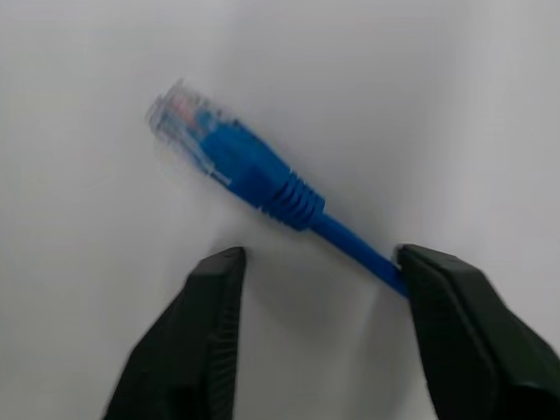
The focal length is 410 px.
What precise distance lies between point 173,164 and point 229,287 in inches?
1.42

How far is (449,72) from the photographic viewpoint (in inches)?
3.85

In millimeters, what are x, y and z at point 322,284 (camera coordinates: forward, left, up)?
(106, -11, -19)

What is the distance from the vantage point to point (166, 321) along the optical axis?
0.071m

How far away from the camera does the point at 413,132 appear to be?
100 millimetres

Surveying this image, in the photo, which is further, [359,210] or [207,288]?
[359,210]

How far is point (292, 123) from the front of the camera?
0.098 meters

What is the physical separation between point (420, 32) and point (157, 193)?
0.072 metres

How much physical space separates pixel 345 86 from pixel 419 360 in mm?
74

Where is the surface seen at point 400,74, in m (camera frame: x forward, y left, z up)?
(0.097, -0.028, 0.032)

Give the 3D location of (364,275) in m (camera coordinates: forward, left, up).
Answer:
(0.105, -0.022, -0.017)

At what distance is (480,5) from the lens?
0.309ft

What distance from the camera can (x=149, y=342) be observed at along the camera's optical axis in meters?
0.069

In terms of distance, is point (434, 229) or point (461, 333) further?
point (434, 229)

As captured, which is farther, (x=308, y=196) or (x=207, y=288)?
(x=308, y=196)

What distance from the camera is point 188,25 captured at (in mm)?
93

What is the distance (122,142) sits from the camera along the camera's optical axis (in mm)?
97

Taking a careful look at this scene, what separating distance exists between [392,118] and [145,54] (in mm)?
59

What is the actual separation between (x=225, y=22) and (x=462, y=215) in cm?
7.4

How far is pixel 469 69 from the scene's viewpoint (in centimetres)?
9.8

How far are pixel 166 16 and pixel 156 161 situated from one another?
32 mm
